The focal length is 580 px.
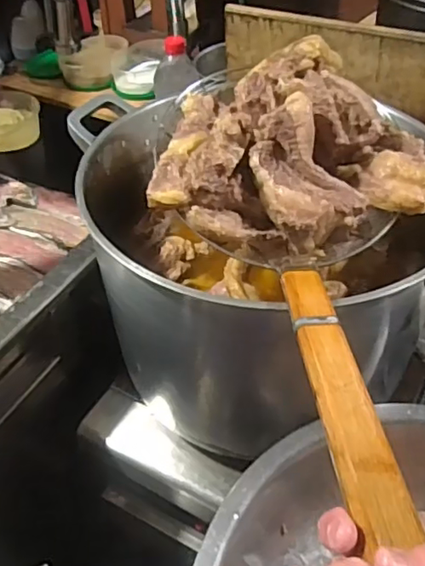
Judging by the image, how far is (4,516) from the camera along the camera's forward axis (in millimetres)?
828

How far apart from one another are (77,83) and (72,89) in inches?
0.76

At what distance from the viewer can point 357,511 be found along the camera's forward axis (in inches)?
12.40

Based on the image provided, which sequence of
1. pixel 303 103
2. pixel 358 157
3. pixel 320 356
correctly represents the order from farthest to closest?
pixel 358 157
pixel 303 103
pixel 320 356

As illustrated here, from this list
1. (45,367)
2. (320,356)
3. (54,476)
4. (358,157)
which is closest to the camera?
(320,356)

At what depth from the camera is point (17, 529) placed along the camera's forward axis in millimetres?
846

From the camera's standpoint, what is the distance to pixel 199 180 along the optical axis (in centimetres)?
54.3

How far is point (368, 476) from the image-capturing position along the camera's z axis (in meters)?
0.331

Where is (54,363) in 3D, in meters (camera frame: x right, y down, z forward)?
(-0.214, 0.106, 0.799)

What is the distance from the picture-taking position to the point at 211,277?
2.316 ft

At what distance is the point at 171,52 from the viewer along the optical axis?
0.942 metres

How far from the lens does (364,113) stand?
57.8 cm

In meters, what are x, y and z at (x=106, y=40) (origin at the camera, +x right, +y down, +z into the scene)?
(-0.286, -0.653, 1.525)

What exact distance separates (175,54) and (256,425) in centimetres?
60.3

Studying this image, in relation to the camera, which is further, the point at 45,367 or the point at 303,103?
the point at 45,367

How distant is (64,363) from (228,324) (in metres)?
0.287

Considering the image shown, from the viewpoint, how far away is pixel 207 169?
1.784 ft

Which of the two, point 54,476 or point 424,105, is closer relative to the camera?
point 424,105

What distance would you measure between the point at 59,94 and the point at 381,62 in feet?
2.711

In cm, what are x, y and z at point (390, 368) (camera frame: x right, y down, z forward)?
(22.3, 10.6, 73.8)

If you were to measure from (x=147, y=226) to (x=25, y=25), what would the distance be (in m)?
1.879

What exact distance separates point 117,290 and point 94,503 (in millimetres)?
438
